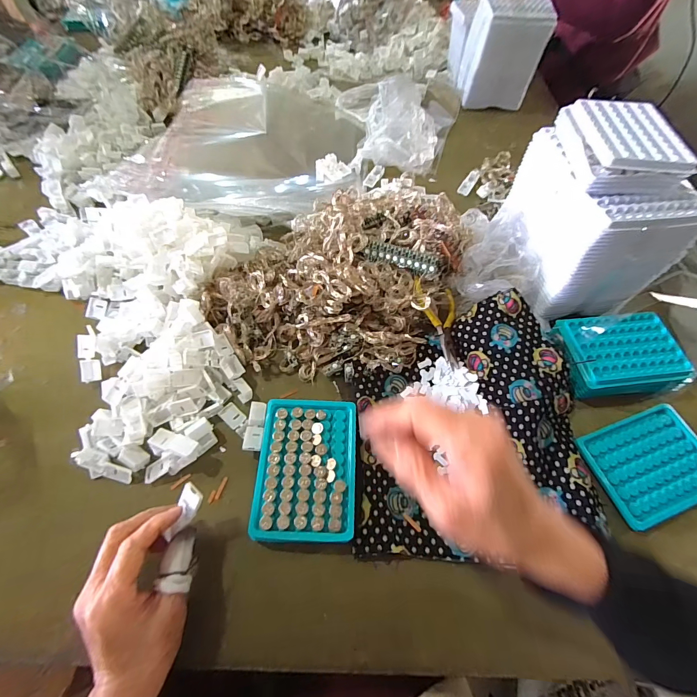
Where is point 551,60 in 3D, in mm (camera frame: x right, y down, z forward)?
(614, -871, 1053)

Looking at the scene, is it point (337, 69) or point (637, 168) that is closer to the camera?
point (637, 168)

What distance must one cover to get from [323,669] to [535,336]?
39.3 cm

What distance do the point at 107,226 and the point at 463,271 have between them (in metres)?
0.51

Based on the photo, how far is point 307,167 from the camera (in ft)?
2.04

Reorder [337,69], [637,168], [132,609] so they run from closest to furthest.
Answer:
1. [132,609]
2. [637,168]
3. [337,69]

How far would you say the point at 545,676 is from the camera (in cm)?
29.6

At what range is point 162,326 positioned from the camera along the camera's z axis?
40.4cm

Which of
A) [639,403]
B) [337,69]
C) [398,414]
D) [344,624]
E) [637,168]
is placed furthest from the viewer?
[337,69]

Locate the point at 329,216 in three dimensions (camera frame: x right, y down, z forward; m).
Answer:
(-0.026, -0.176, 0.466)

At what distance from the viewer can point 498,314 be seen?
42.0 cm

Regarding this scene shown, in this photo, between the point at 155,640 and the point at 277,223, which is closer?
the point at 155,640

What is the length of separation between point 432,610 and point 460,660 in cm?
4.1

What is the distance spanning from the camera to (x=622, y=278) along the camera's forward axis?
1.382 ft

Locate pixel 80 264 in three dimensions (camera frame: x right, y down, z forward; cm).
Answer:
(-34.7, -10.9, 45.1)

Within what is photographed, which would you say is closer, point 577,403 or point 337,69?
point 577,403

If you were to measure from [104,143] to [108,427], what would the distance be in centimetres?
51.6

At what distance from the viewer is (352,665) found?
0.972ft

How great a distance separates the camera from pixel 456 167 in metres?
0.65

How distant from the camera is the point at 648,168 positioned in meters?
0.35

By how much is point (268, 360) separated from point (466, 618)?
0.33 meters

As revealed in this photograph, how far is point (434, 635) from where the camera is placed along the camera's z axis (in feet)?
1.02

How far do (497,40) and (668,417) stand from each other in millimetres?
719
